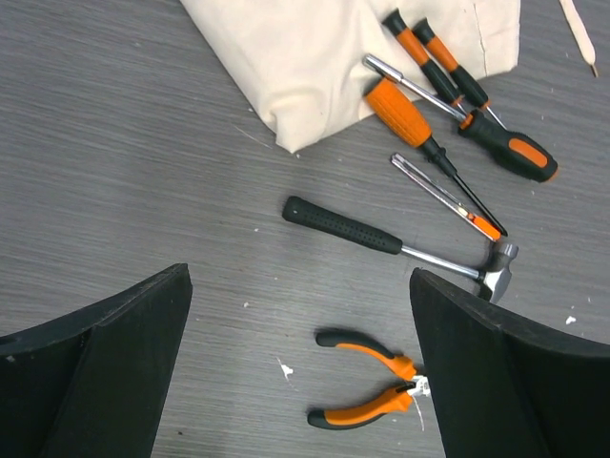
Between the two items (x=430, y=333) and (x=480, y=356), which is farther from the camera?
(x=430, y=333)

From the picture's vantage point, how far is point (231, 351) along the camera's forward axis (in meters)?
0.325

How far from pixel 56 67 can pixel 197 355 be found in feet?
0.864

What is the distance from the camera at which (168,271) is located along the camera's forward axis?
0.439 ft

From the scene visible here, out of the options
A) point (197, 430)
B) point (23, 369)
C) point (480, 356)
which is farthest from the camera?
point (197, 430)

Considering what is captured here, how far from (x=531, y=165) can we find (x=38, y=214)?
41.6cm

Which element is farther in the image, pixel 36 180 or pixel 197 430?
pixel 197 430

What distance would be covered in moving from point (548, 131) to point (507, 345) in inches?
13.80

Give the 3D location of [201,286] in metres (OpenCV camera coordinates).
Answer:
(-0.088, 0.048, 0.319)

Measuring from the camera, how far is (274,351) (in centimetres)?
32.9

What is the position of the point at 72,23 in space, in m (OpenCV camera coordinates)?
(-0.187, -0.167, 0.298)

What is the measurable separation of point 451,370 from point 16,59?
1.227 feet

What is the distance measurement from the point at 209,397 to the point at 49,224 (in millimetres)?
197

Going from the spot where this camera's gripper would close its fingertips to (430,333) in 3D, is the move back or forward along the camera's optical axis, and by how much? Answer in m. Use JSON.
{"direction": "back", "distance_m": 0.024}

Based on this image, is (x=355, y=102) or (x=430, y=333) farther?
(x=355, y=102)

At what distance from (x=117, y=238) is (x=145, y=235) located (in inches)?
0.89

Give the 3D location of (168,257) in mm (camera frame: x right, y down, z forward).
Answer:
(-115, 22, 315)

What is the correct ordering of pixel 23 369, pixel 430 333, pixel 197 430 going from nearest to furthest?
pixel 23 369
pixel 430 333
pixel 197 430

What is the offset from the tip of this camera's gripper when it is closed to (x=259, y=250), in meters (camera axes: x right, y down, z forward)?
(-0.037, 0.000, 0.174)

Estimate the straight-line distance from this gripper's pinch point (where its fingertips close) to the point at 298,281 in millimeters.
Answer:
182

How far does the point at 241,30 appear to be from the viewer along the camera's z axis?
284 mm

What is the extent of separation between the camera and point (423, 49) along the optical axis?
0.311 metres

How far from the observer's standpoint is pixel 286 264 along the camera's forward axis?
1.072 ft

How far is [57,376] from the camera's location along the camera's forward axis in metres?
0.069

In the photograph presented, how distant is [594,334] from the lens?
0.366 meters

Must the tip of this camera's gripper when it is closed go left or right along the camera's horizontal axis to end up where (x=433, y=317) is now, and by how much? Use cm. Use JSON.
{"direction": "right", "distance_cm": 4.4}

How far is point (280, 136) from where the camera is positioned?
11.68 inches
